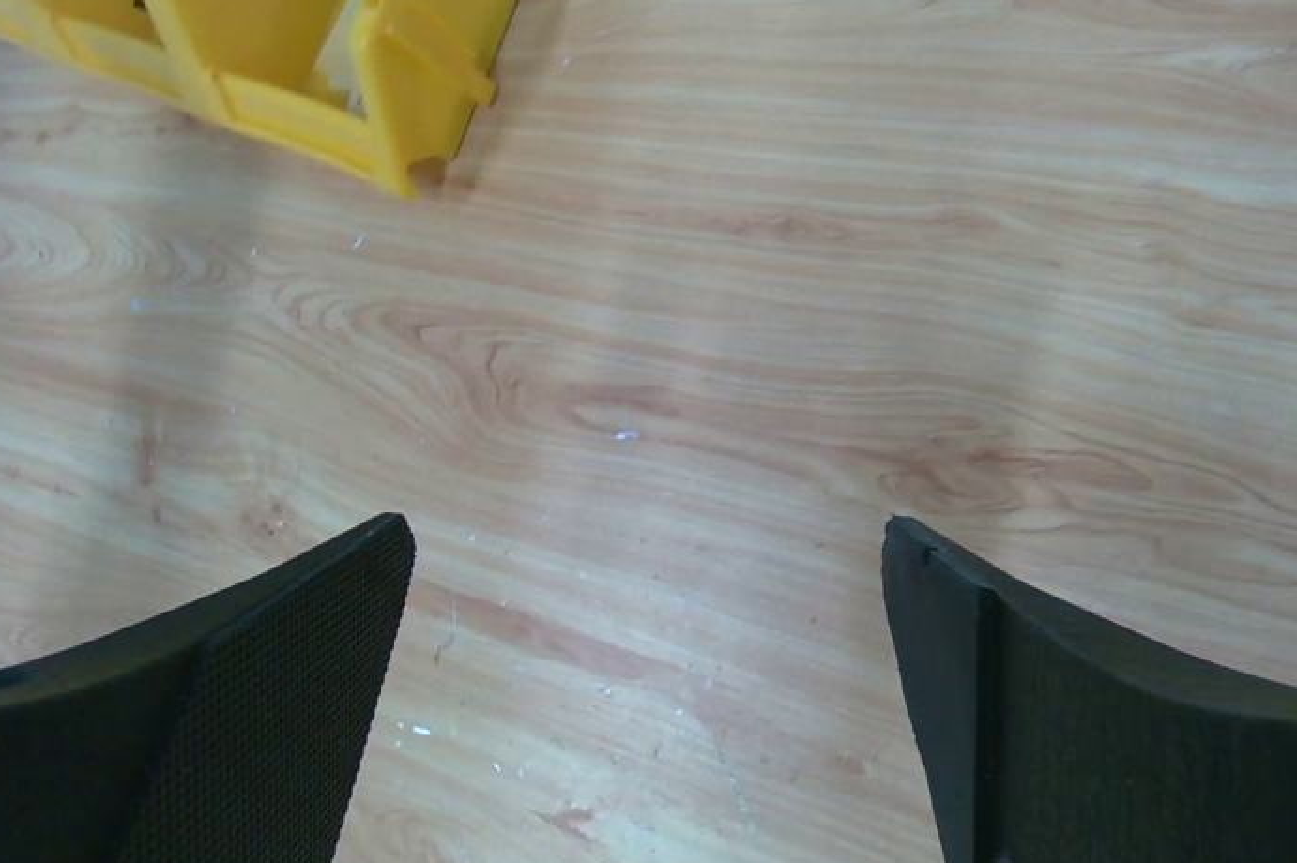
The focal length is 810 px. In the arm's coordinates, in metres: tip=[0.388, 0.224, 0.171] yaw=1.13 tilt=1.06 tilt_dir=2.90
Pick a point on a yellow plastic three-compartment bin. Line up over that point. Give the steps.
Yellow plastic three-compartment bin: at (224, 45)
Spot straight below the gripper: (800, 547)
Gap right in the picture: about -0.235 m
Gap up in the picture: about 0.214 m
Picture right, in the arm's axes = (cos(yaw), sin(yaw)) = (cos(1.13), sin(1.13)) = (0.427, 0.904)
Picture up, in the arm's axes = (-sin(yaw), cos(yaw)) = (-0.904, 0.427)
Move = gap right * picture right + gap up * picture up = -0.235 * (0.427, 0.904) + 0.214 * (-0.904, 0.427) = (-0.294, -0.121) m
Goal = tip + move = (0.388, 0.224) + (-0.294, -0.121) = (0.094, 0.103) m
Length of the move = sqrt((-0.294)^2 + (-0.121)^2) = 0.318 m
Lined up before the move (within 0.02 m)? 0.318 >= 0.02, so no
